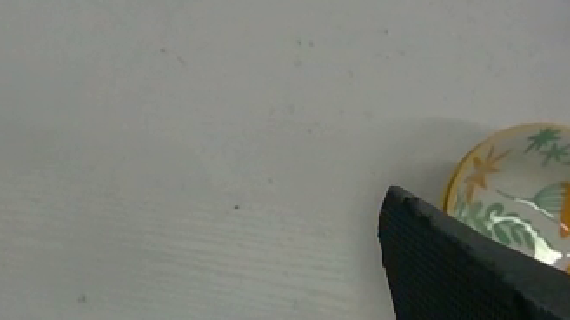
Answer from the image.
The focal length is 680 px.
[request] Where's the floral bowl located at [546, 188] relative to the claw, left or right?
[reply] right
[request] Tell me the along-axis distance from the gripper's tips to the floral bowl. Answer in cm. No need to be exact.
[reply] 15
